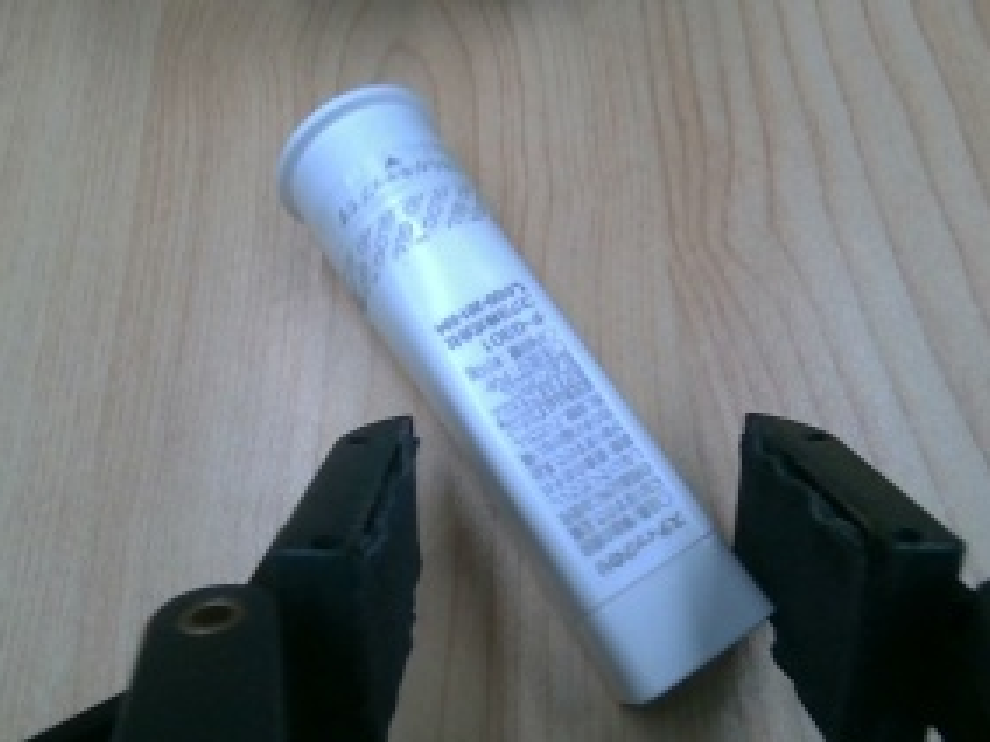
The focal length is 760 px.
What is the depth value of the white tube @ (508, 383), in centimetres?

around 9.5 cm

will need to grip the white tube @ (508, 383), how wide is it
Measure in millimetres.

around 20 mm

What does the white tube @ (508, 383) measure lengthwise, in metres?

around 0.088 m

